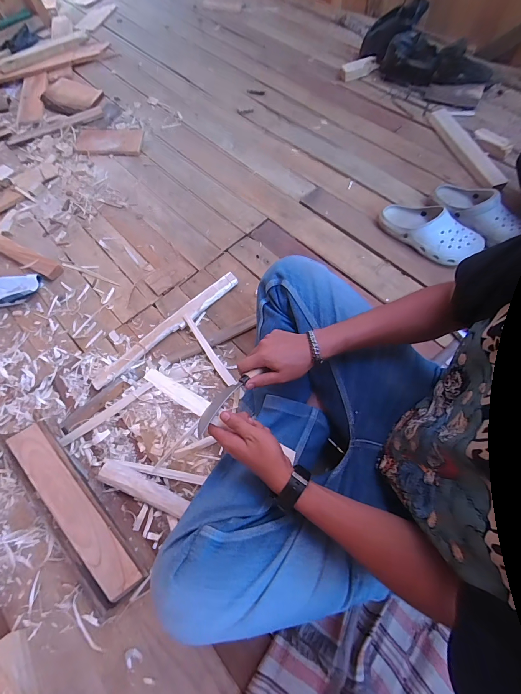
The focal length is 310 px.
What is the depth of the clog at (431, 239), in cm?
84.1
